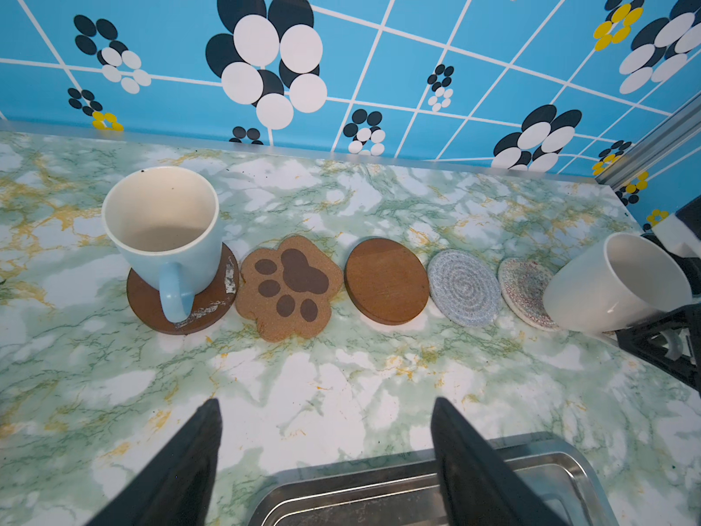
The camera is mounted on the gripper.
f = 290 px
How far from the tips of my gripper is the white mug located at column 626, row 291? Report lengths in cm. Roughly is fine. Just the number.
34
For the fingertips, which is closer: the grey woven coaster located at column 462, row 280 or the brown disc located at column 387, row 282?
brown disc
In this picture, the paw coaster located at column 290, row 287 is left of the gripper or right?
left
